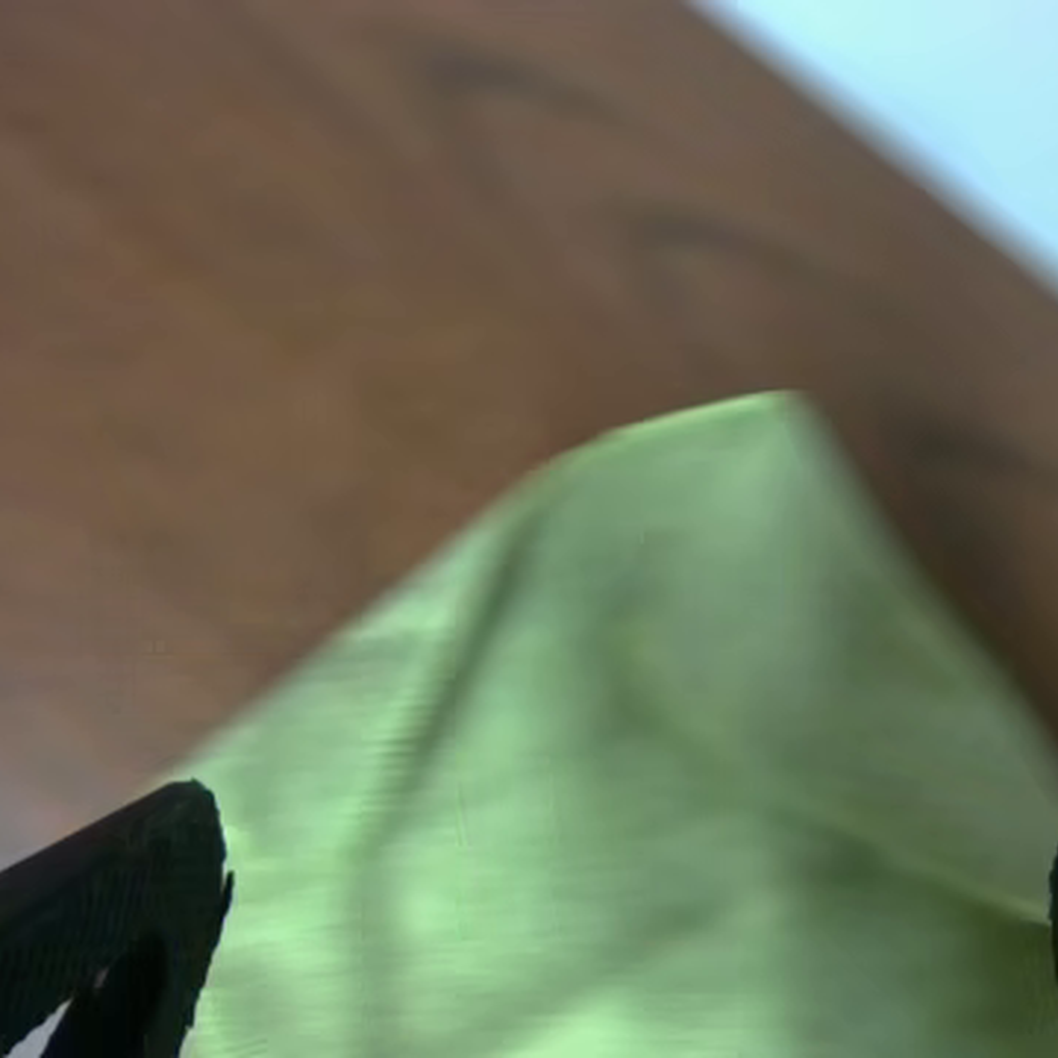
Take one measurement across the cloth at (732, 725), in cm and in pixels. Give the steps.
Real size ≈ 23.1 cm
Edge pixels: (236, 725), (1033, 725)
Apparent size = 1033 − 236 = 797 px
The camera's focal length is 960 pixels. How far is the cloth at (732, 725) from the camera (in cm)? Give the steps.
Depth = focal length × real size / apparent size = 960 × 23.1 / 797 = 27.8 cm
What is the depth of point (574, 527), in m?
0.275
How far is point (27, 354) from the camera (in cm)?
24.7
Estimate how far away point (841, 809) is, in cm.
27.1
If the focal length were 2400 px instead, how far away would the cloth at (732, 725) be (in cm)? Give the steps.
Depth = focal length × real size / apparent size = 2400 × 23.1 / 797 = 69.6 cm
